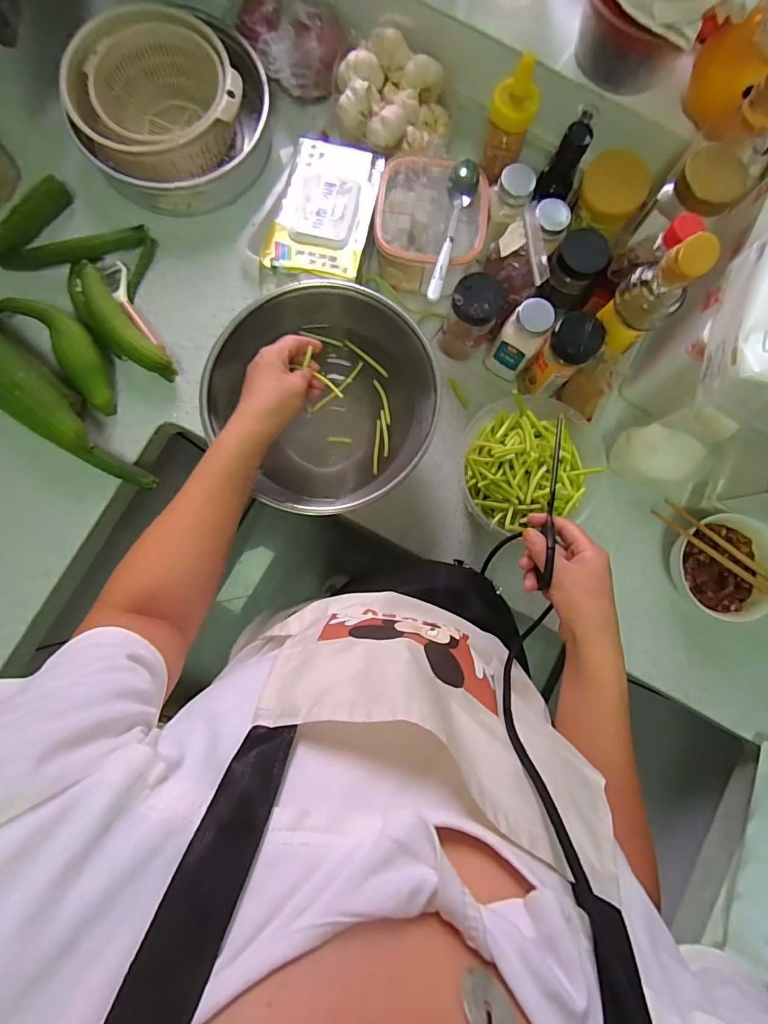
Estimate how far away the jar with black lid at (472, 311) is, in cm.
58.2
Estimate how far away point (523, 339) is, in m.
0.548
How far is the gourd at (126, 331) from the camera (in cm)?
58.8
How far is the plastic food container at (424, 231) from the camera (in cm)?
59.8
